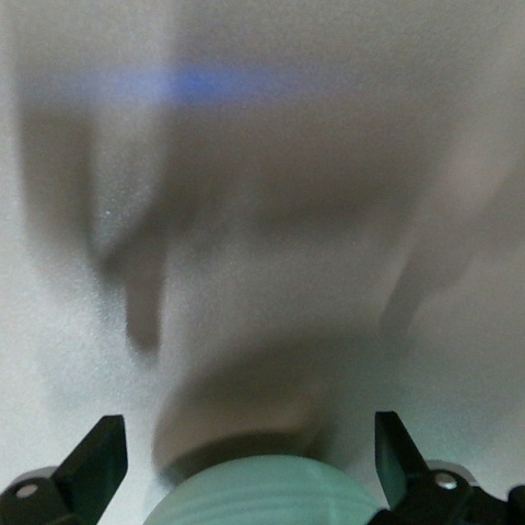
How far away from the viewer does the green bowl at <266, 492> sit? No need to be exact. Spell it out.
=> Sixteen centimetres.
